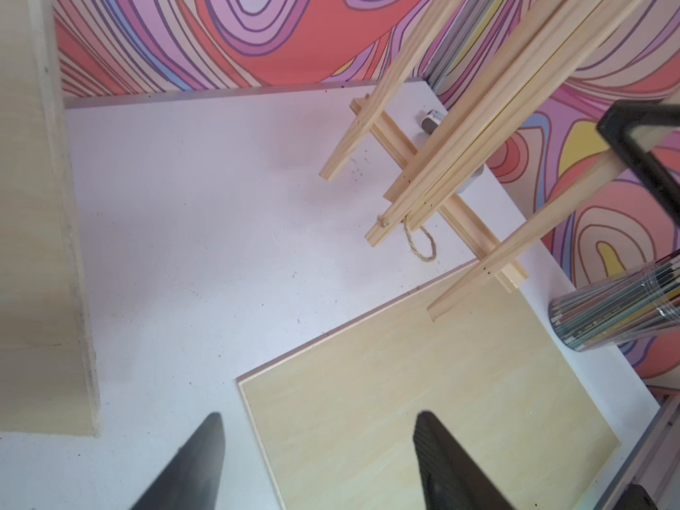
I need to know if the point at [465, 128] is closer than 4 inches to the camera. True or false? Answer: False.
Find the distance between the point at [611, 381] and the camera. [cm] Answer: 53 centimeters.
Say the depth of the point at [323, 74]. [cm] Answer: 62 centimeters.
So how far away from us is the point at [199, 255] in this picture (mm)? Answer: 375 millimeters.
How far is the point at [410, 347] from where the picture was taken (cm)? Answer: 42 centimeters.
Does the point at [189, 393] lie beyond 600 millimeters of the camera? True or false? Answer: False.
